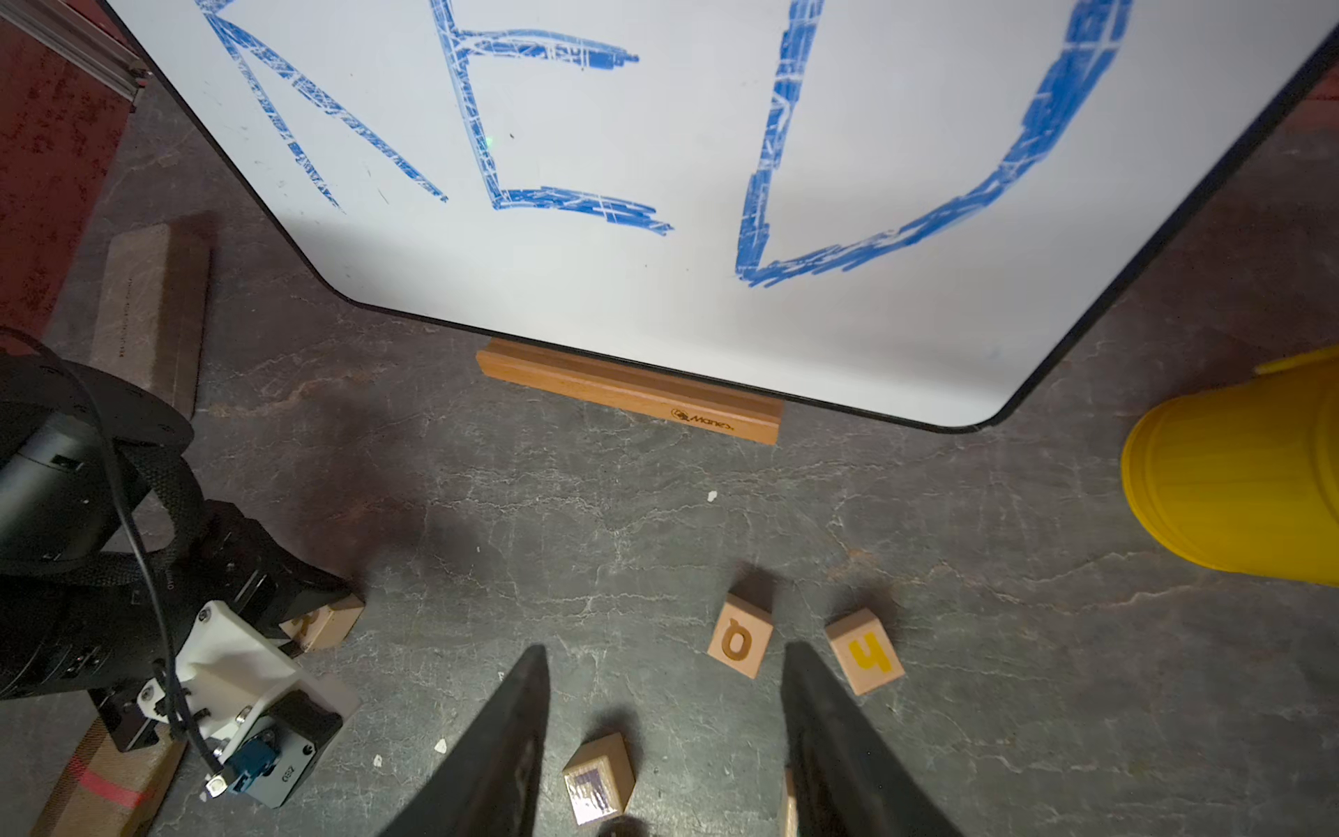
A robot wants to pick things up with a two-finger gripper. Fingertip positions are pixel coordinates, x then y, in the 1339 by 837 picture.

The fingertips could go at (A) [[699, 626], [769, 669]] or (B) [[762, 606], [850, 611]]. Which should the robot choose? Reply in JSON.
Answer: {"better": "A", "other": "finger_hits_object"}

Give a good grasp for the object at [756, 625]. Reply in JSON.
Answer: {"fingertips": [[703, 608], [780, 649]]}

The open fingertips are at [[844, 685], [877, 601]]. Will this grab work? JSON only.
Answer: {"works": true}

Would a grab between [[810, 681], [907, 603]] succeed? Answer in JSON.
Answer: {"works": true}

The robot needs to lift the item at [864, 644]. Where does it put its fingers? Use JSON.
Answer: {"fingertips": [[818, 665], [897, 625]]}

